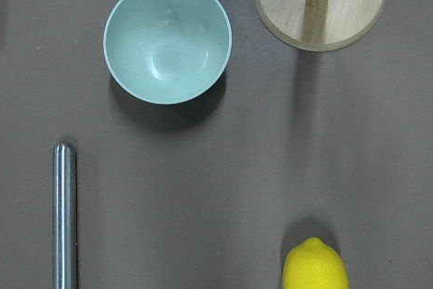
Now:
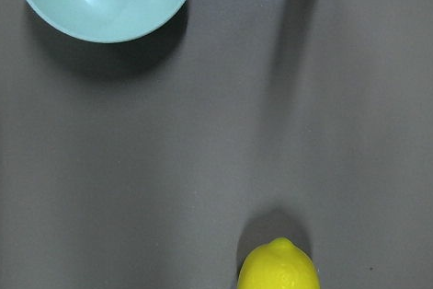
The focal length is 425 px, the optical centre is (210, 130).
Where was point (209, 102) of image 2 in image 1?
[247, 140]
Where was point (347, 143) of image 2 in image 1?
[357, 162]
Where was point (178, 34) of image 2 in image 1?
[220, 92]
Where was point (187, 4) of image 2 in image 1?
[225, 71]
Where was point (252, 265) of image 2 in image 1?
[292, 259]
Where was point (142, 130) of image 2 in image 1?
[199, 165]
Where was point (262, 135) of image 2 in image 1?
[290, 161]
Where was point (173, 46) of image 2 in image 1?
[217, 101]
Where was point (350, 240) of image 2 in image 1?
[370, 239]
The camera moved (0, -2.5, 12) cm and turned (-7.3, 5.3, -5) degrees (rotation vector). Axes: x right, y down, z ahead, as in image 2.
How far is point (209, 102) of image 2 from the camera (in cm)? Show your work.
Match in image 1: (247, 140)
Lens distortion: small
With the camera's turn undone = (247, 140) rotated by (7.3, -5.3, 5) degrees = (209, 87)
Disparity in y = 87 - 102 = -15 px
Pixels from centre = 87 - 130 = -43 px
Depth = (focal length * move down - pixels from centre * move ahead) / disparity = (425 * (-2.5) - (-43) * 12) / (-15) = (-1062.5 - (-516)) / (-15) = -546.5 / (-15) = 36.4 cm
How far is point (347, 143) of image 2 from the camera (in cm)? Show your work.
Match in image 1: (357, 162)
Lens distortion: small
With the camera's turn undone = (357, 162) rotated by (7.3, -5.3, 5) degrees = (313, 118)
Disparity in x = 313 - 347 = -34 px
Pixels from centre = 313 - 210 = 103 px
Depth = (focal length * move right - pixels from centre * move ahead) / disparity = (425 * 0 - 103 * 12) / (-34) = (0 - 1236) / (-34) = -1236 / (-34) = 36.4 cm
